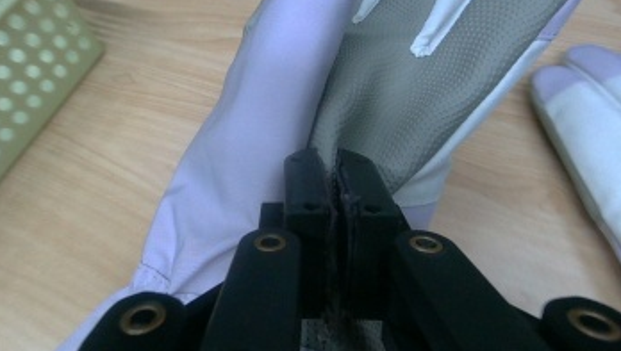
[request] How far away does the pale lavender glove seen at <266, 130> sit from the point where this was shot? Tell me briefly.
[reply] The depth is 11.2 centimetres.
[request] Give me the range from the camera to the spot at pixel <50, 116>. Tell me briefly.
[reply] 27.4 centimetres from the camera.
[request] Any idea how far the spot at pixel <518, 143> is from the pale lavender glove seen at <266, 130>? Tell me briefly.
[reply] 19.1 centimetres or so.
